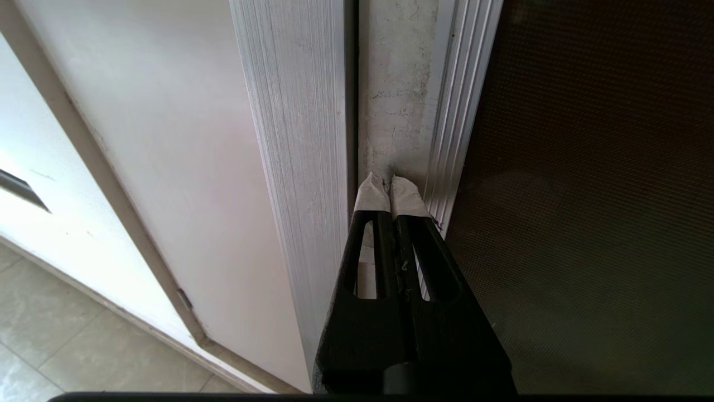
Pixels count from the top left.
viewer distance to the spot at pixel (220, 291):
85.2 cm
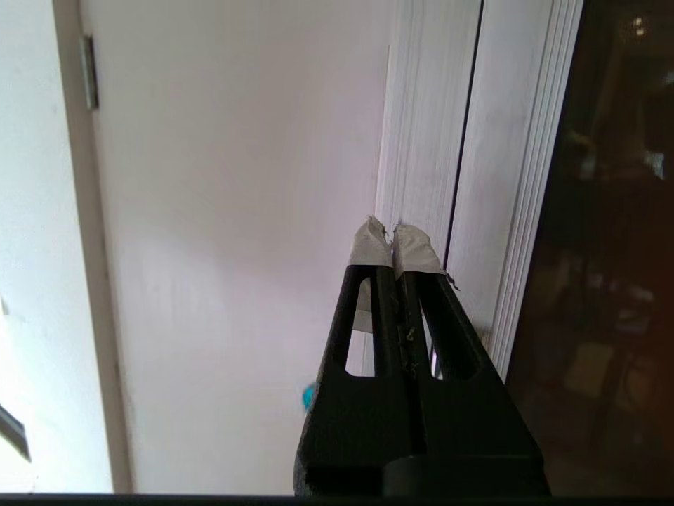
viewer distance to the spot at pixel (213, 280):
63.1 cm
